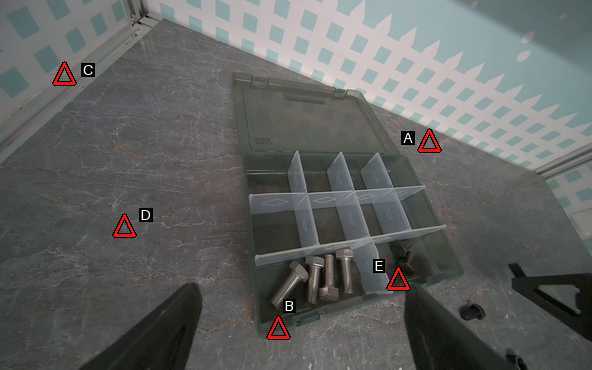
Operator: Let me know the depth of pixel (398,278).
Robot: about 0.313 m
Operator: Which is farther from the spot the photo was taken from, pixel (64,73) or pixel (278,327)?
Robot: pixel (64,73)
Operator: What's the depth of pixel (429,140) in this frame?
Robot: about 0.528 m
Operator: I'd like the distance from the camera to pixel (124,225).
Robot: about 0.236 m
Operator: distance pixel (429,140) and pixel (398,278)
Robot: about 0.364 m
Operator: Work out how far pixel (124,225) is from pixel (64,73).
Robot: about 0.315 m
